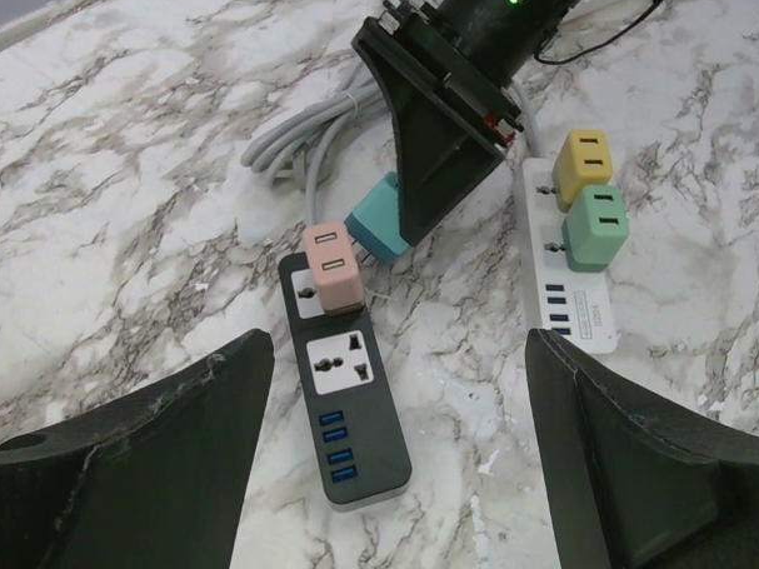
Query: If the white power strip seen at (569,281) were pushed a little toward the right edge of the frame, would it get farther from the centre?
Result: Yes.
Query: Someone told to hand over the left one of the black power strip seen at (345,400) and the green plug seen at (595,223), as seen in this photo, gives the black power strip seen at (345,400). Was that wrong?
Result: No.
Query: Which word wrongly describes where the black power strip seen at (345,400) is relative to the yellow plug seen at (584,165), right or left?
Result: Right.
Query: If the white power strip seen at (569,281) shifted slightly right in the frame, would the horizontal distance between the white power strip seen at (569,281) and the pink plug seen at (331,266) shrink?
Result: No.
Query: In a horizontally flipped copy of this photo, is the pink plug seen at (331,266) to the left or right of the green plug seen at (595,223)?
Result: Right.
